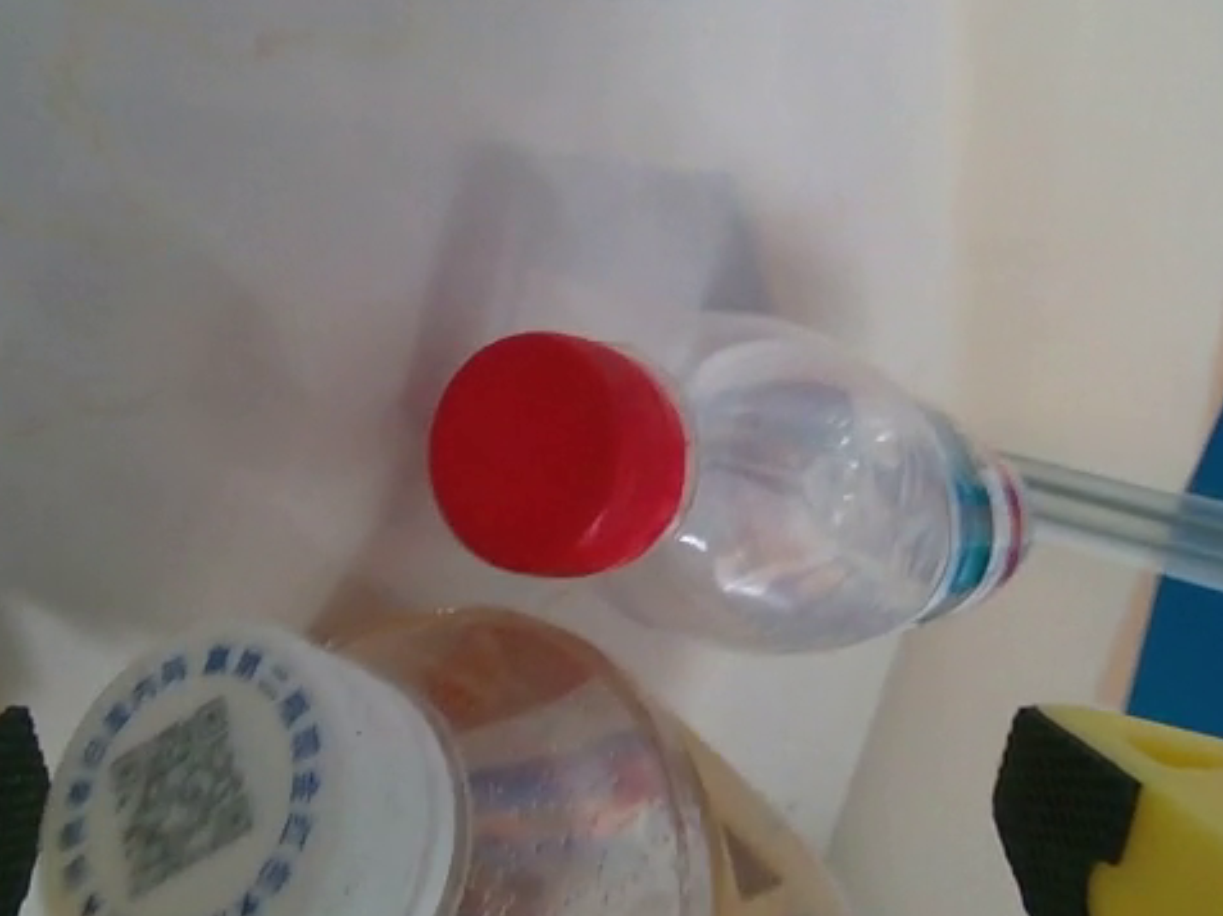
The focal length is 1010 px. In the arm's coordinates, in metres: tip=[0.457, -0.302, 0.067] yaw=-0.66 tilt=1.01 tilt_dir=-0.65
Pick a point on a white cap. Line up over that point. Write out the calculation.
White cap: pixel (252, 817)
Going straight down, the gripper lands at: (384, 696)
Error right in the picture ~ -0.025 m
Error up in the picture ~ 0.011 m, ignoring height (the point only appears below the landing spot because of the viewpoint)
Picture right, in the arm's axes = (cos(yaw), sin(yaw)) = (cos(-0.66), sin(-0.66)) = (0.790, -0.613)
Picture up, in the arm's axes = (-sin(yaw), cos(yaw)) = (0.613, 0.790)
Move = error right * picture right + error up * picture up = -0.025 * (0.790, -0.613) + 0.011 * (0.613, 0.790) = (-0.013, 0.024) m
Goal = tip + move = (0.457, -0.302) + (-0.013, 0.024) = (0.444, -0.278) m
Length of the move = sqrt((-0.013)**2 + 0.024**2) = 0.027 m
Lined up to begin with (within 0.02 m)? 0.027 >= 0.02, so no
